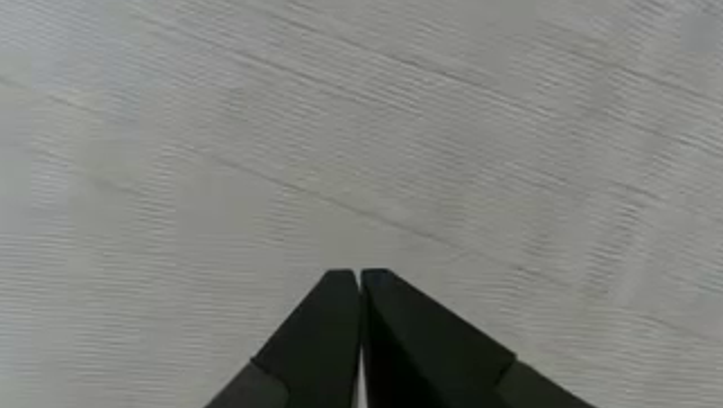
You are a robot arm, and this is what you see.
**is the point at 181,131 behind the point at 514,375 depth-wise**
Yes.

**what is distance of the point at 48,280 to the camera
In centimetres, please.**
Approx. 15.2 centimetres.

**Can you tell how far the point at 492,98 is from the camera, in centimetres?**
Approx. 14.3 centimetres.

**Quick one: depth of the point at 246,183, in centimetres?**
Approx. 14.8 centimetres.

**Check: the point at 230,89 nearer than 30 centimetres to camera?**
Yes.

**the depth at the point at 406,138, in centimetres?**
Approx. 14.4 centimetres.

**How far apart, point to point, are the point at 48,280 and the point at 514,375, in centimetres?**
Approx. 11.4 centimetres.

**Tell me how far it is between the point at 230,89 and the point at 492,98. In centimetres, please.**
Approx. 5.2 centimetres.

